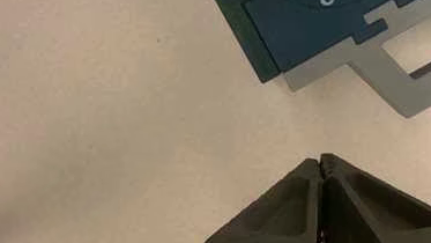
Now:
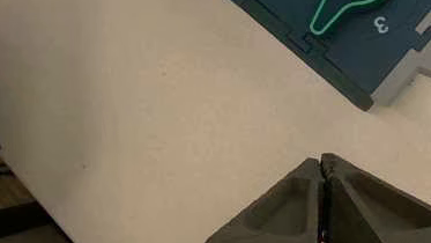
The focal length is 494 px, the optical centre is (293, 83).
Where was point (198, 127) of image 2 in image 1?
[63, 23]
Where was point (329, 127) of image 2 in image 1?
[221, 80]
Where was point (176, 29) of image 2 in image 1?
out of view
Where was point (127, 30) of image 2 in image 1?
out of view
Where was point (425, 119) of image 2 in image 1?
[330, 109]
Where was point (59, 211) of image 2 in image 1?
out of view
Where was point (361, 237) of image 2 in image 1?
on the gripper
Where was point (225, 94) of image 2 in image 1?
out of view
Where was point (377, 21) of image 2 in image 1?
out of view
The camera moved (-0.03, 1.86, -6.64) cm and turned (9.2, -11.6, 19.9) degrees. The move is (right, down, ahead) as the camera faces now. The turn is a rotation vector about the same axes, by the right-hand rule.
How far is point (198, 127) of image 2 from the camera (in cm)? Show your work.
Match in image 1: (63, 23)
Lens distortion: small
Corrected for the turn = (63, 23) rotated by (-9.2, 11.6, -19.9) degrees = (180, 163)
Parallax in y = 163 - 127 = 36 px
Pixels from centre = 163 - 83 = 80 px
Depth = (focal length * move down - pixels from centre * move ahead) / parallax = (494 * 1.86 - 80 * (-6.64)) / 36 = (918.84 - (-531.2)) / 36 = 1450.04 / 36 = 40.3 cm
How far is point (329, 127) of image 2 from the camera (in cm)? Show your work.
Match in image 1: (221, 80)
Lens distortion: small
Corrected for the turn = (221, 80) rotated by (-9.2, 11.6, -19.9) degrees = (337, 166)
Parallax in y = 166 - 127 = 39 px
Pixels from centre = 166 - 83 = 83 px
Depth = (focal length * move down - pixels from centre * move ahead) / parallax = (494 * 1.86 - 83 * (-6.64)) / 39 = (918.84 - (-551.12)) / 39 = 1469.96 / 39 = 37.7 cm
